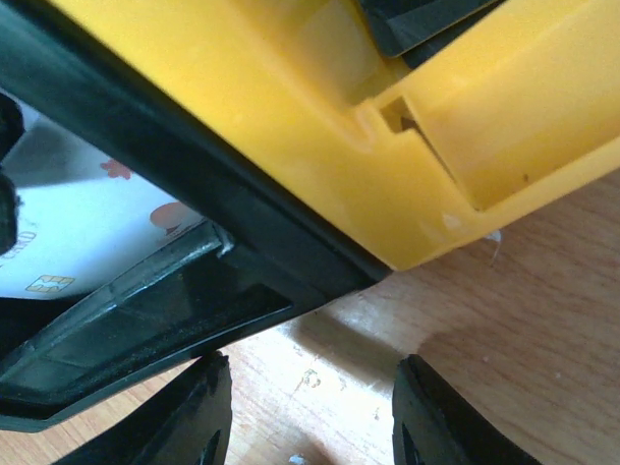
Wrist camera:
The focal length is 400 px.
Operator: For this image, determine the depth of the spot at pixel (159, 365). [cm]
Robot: It's 8.5 centimetres away.
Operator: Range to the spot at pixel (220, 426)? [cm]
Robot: Roughly 8.6 centimetres from the viewpoint.
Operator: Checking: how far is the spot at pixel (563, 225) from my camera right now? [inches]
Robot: 3.1 inches, roughly.
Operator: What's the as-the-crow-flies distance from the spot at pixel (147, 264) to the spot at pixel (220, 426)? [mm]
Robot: 41 millimetres or so.
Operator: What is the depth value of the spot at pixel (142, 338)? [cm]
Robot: Estimated at 7.9 centimetres.
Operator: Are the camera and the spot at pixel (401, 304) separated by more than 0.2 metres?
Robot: No.
